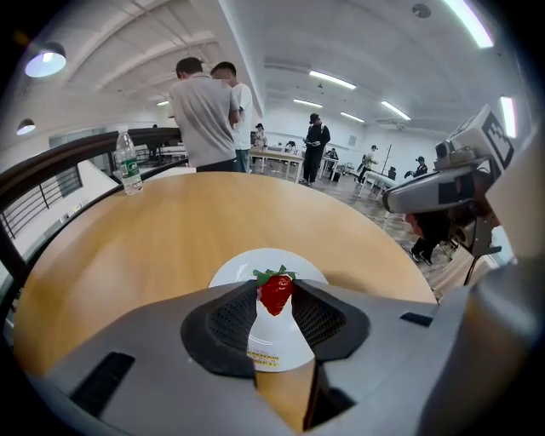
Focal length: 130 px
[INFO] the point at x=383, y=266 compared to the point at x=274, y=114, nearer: the point at x=383, y=266
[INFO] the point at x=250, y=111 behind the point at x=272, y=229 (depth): 73.9 cm
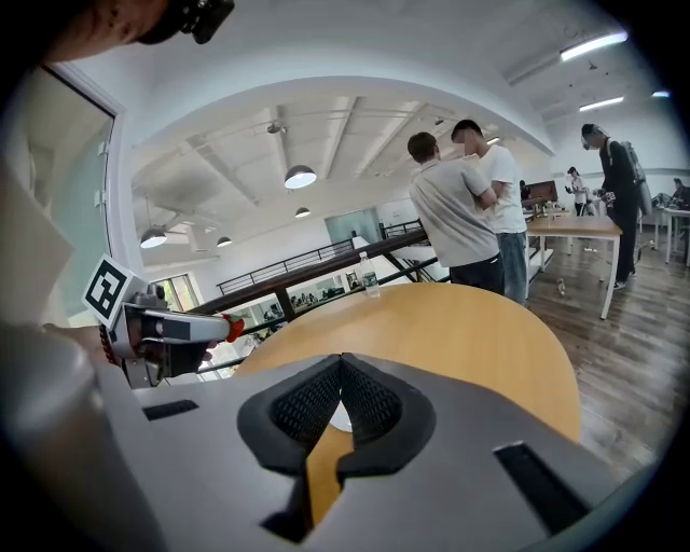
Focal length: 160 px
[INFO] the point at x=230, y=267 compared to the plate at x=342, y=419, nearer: the plate at x=342, y=419
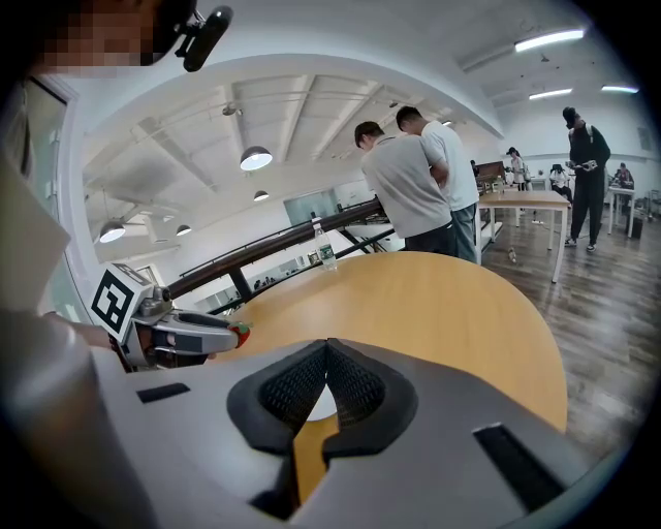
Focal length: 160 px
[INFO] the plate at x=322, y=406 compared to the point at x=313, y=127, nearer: the plate at x=322, y=406
